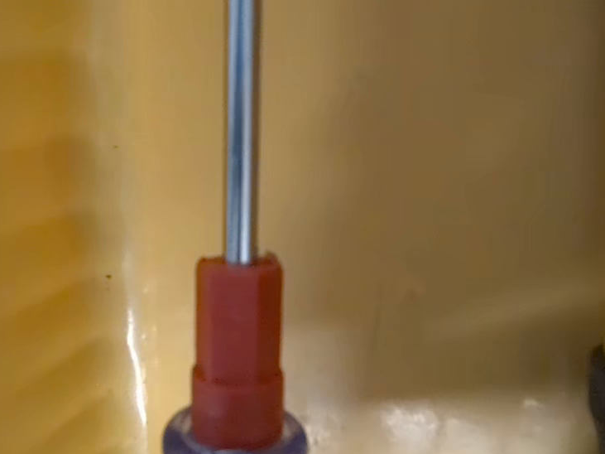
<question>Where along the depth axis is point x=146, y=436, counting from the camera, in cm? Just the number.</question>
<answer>14.2</answer>
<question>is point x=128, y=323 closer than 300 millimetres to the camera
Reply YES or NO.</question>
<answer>YES.</answer>
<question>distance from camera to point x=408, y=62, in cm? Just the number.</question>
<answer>10.6</answer>
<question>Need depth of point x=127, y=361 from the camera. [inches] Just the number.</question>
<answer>5.4</answer>
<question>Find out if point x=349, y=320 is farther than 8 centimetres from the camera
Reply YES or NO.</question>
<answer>YES.</answer>
